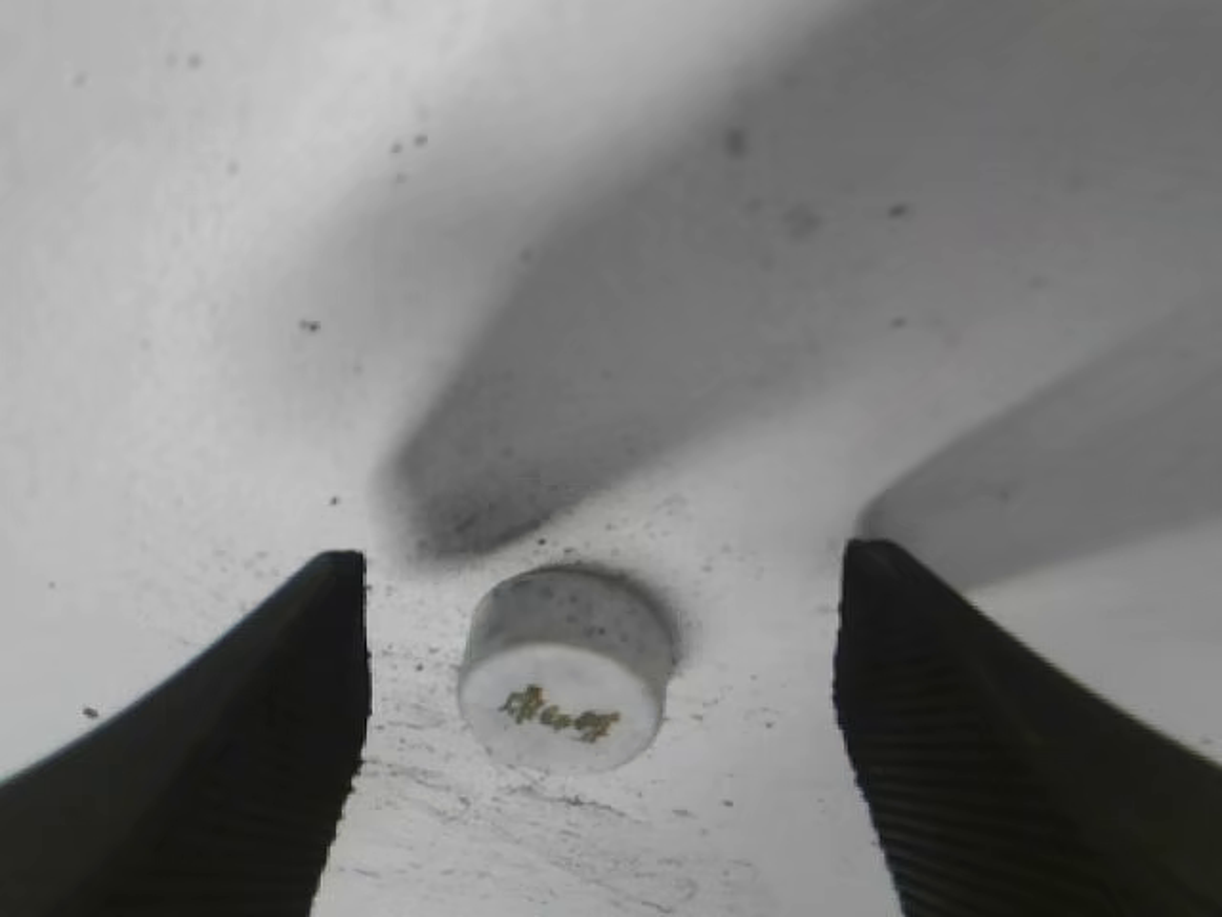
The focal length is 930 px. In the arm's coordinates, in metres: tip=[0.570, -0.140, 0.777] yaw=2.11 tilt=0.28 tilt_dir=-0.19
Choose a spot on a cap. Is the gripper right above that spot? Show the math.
Cap: at (568, 667)
Going straight down, the gripper lands at: (608, 613)
Offset right in the image ≈ -0.005 m
Offset up in the image ≈ -0.007 m
Image right, in the arm's axes = (cos(yaw), sin(yaw)) = (cos(2.11), sin(2.11)) = (-0.513, 0.858)
Image up, in the arm's axes = (-sin(yaw), cos(yaw)) = (-0.858, -0.513)
Move = offset right × image right + offset up × image up = -0.005 × (-0.513, 0.858) + (-0.007) × (-0.858, -0.513) = (0.009, -0.001) m
New position = tip + move = (0.570, -0.140) + (0.009, -0.001) = (0.579, -0.141) m
Length of the move = √(0.009² + (-0.001)²) = 0.009 m
Lined up (within 0.02 m)? 0.009 < 0.02, so yes
